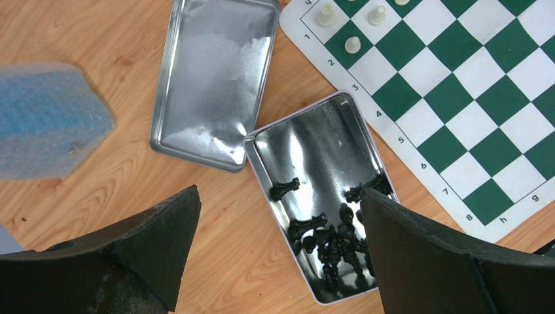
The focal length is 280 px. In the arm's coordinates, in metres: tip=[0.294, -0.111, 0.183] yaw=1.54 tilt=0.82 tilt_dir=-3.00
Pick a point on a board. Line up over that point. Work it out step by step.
Board: pixel (447, 76)
Where the gripper would land: (306, 162)
Error right in the picture ~ 0.142 m
Error up in the picture ~ 0.093 m
Picture right, in the arm's axes = (cos(yaw), sin(yaw)) = (cos(1.54), sin(1.54)) = (0.031, 1.000)
Picture up, in the arm's axes = (-sin(yaw), cos(yaw)) = (-1.000, 0.031)
Move = error right * picture right + error up * picture up = 0.142 * (0.031, 1.000) + 0.093 * (-1.000, 0.031) = (-0.089, 0.145) m
New position = tip + move = (0.294, -0.111) + (-0.089, 0.145) = (0.205, 0.034) m
Length of the move = sqrt((-0.089)**2 + 0.145**2) = 0.170 m
Lined up already (within 0.02 m)? 0.170 >= 0.02, so no
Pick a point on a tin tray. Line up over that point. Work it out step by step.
Tin tray: pixel (218, 47)
Where the gripper would land: (306, 162)
Error right in the picture ~ -0.100 m
Error up in the picture ~ 0.127 m
Picture right, in the arm's axes = (cos(yaw), sin(yaw)) = (cos(1.54), sin(1.54)) = (0.031, 1.000)
Picture up, in the arm's axes = (-sin(yaw), cos(yaw)) = (-1.000, 0.031)
Move = error right * picture right + error up * picture up = -0.100 * (0.031, 1.000) + 0.127 * (-1.000, 0.031) = (-0.130, -0.096) m
New position = tip + move = (0.294, -0.111) + (-0.130, -0.096) = (0.164, -0.207) m
Length of the move = sqrt((-0.130)**2 + (-0.096)**2) = 0.162 m
Lined up already (within 0.02 m)? 0.162 >= 0.02, so no
